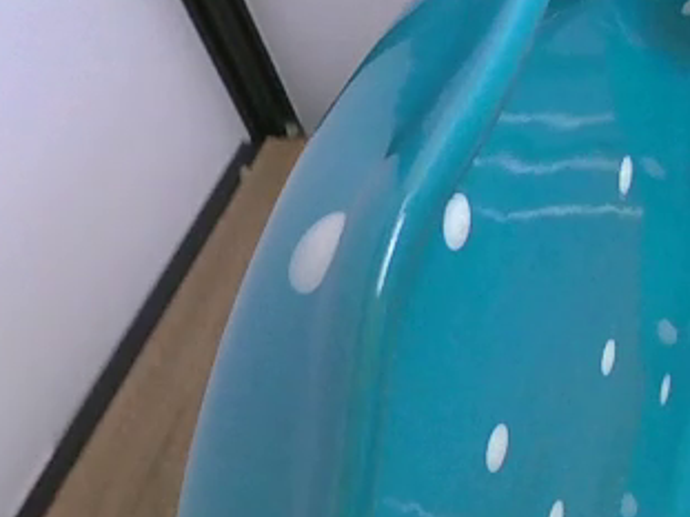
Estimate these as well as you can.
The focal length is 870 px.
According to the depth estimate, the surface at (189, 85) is 0.627 m from the camera.
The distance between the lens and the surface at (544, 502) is 0.167 m.
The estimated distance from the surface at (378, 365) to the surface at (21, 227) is 0.472 m.
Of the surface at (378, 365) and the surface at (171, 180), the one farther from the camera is the surface at (171, 180).
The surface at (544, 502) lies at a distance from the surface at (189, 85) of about 0.513 m.
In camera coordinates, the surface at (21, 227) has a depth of 0.497 m.
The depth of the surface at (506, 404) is 0.149 m.
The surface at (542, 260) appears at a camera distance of 0.156 m.
